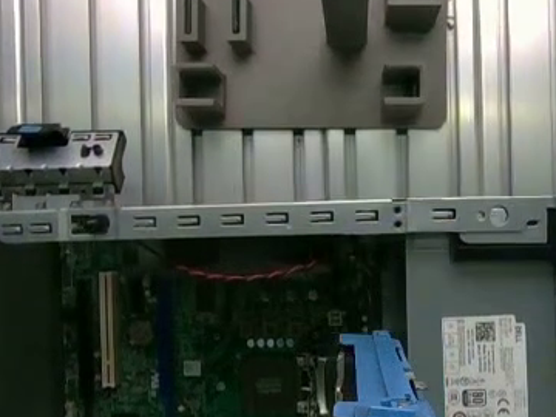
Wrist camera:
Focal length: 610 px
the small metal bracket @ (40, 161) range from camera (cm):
36.3
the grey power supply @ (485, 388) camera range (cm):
29.9
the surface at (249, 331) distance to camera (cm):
45.4
